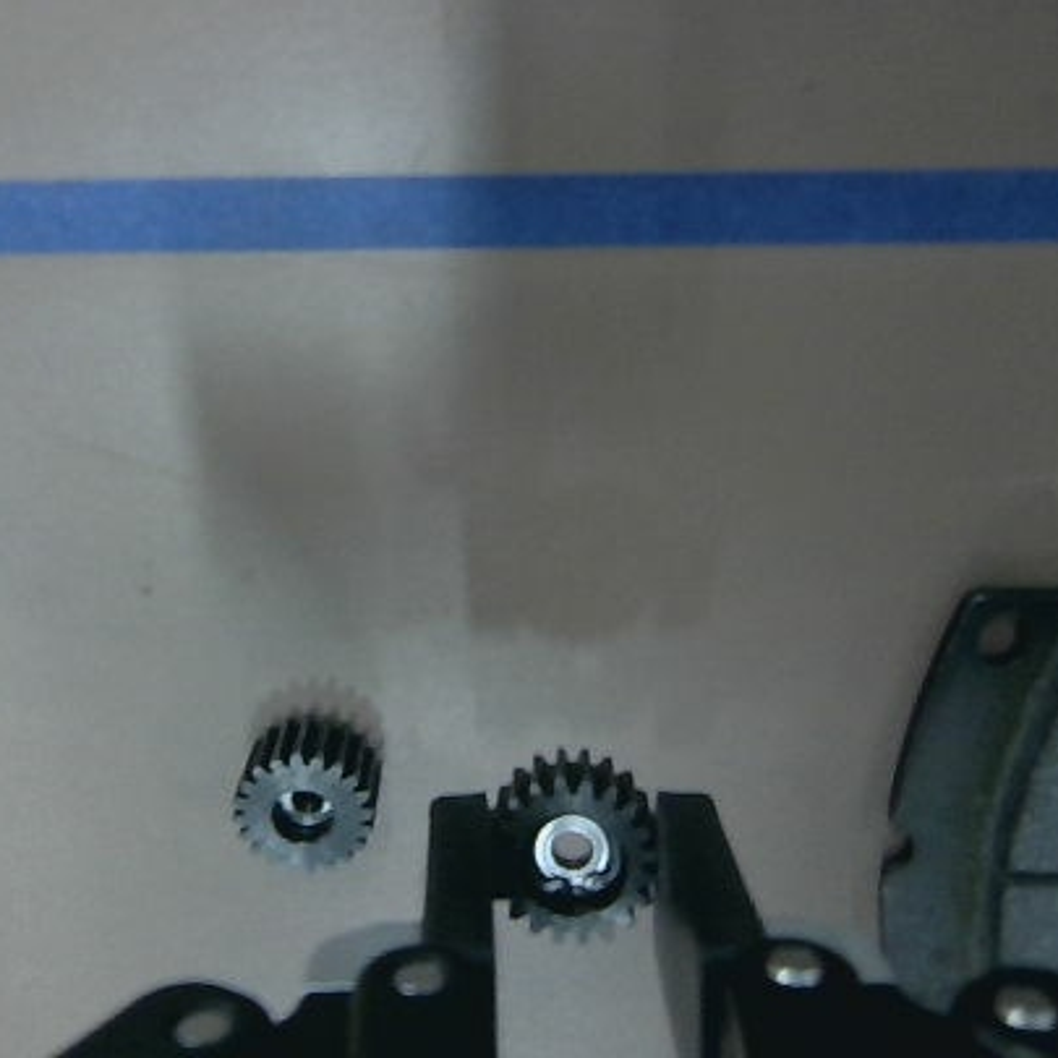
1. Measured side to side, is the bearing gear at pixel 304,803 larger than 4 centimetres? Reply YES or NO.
NO
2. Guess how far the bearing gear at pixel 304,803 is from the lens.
Somewhere near 0.188 metres.
